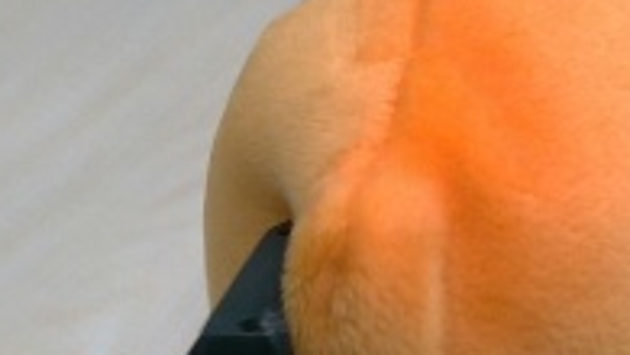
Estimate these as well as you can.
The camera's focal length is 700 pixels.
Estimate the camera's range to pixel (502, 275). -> About 2.9 in.
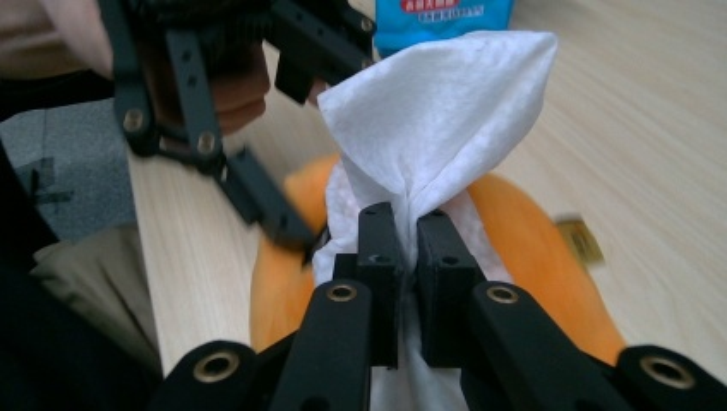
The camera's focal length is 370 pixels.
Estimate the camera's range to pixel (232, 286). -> About 8.4 in.
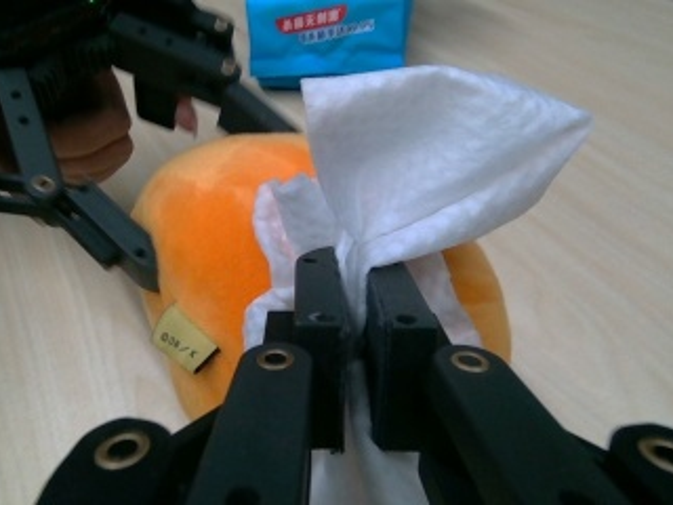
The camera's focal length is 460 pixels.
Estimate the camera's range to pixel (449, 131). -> About 3.7 in.
